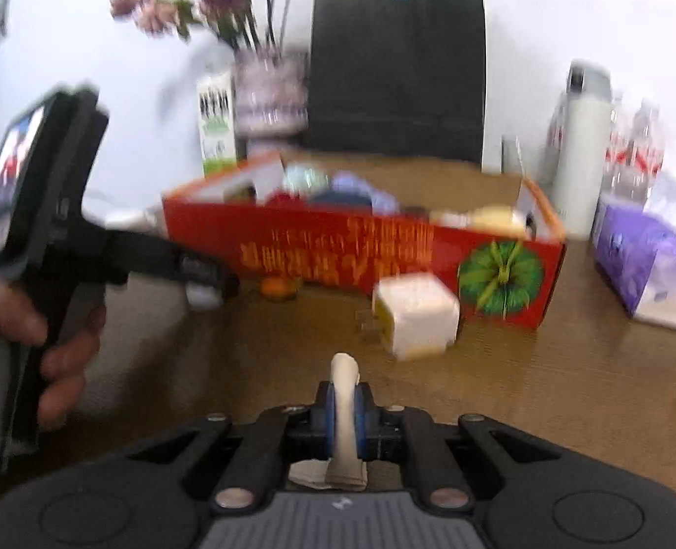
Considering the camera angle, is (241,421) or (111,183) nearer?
(241,421)

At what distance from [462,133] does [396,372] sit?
0.359 meters

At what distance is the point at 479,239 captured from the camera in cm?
21.6

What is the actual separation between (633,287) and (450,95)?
320 millimetres

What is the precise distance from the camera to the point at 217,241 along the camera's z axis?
29.4 centimetres

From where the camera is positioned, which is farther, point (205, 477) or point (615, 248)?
point (615, 248)

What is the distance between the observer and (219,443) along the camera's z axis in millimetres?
75

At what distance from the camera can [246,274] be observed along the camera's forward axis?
0.988 feet

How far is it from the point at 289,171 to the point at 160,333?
10.87 inches

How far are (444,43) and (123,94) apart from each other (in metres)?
0.816

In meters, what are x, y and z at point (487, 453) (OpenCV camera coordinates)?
(0.031, 0.037, 0.065)

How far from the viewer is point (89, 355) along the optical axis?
5.95 inches

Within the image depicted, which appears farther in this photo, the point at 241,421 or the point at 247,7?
the point at 247,7

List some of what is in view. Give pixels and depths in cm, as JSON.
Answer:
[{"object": "thin beige pouch", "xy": [344, 393], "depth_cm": 12.3}]

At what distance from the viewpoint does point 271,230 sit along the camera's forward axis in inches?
10.59

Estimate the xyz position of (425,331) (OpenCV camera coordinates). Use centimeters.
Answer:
(5.1, 3.3, 20.7)

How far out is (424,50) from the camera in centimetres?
40.8

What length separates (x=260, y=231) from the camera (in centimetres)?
27.3
